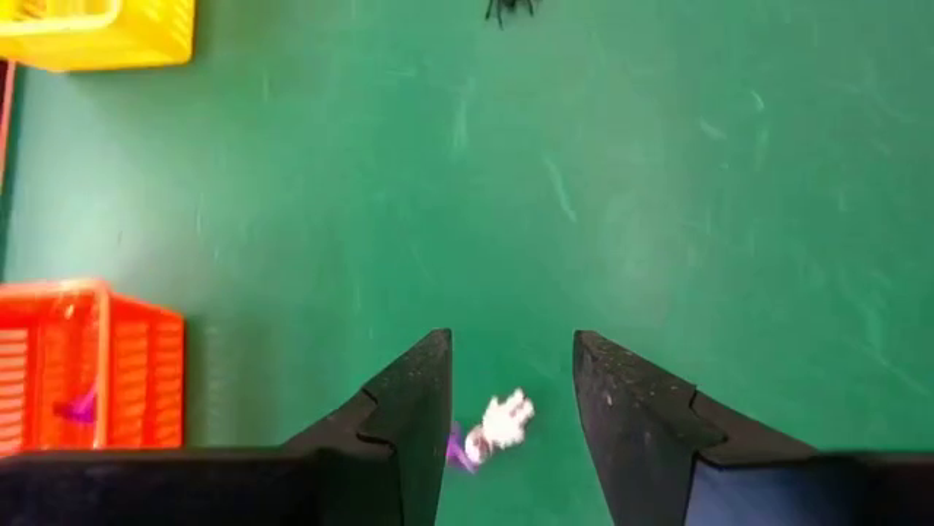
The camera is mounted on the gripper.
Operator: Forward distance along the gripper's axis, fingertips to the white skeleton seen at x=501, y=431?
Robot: 7.7 cm along the approach axis.
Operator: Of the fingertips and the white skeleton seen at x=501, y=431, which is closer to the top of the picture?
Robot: The fingertips are nearer the top of the picture than the white skeleton seen at x=501, y=431.
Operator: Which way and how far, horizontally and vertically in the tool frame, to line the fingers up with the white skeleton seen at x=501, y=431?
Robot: You'd move 0.3 cm right and 8.5 cm down.
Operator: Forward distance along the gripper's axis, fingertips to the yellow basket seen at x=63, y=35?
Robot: 13.9 cm along the approach axis.
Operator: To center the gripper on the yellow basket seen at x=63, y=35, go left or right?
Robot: I'm going with left.
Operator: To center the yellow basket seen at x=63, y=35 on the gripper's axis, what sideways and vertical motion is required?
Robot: You'd move 19.6 cm left and 8.2 cm up.
